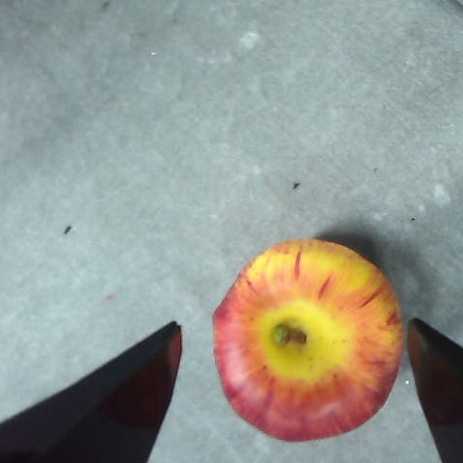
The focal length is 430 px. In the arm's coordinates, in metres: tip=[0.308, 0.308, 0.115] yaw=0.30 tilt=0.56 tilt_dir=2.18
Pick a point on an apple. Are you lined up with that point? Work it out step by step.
Apple: at (308, 338)
Where the gripper would land: (308, 329)
Offset right in the picture ≈ 0.000 m
Offset up in the picture ≈ -0.002 m
Picture right, in the arm's axes = (cos(yaw), sin(yaw)) = (cos(0.30), sin(0.30)) = (0.955, 0.296)
Picture up, in the arm's axes = (-sin(yaw), cos(yaw)) = (-0.296, 0.955)
Move = offset right × picture right + offset up × picture up = 0.000 × (0.955, 0.296) + (-0.002) × (-0.296, 0.955) = (0.001, -0.002) m
New position = tip + move = (0.308, 0.308) + (0.001, -0.002) = (0.309, 0.306) m
Distance to move = √(0.001² + (-0.002)²) = 0.002 m
Lined up (within 0.02 m)? 0.002 < 0.02, so yes
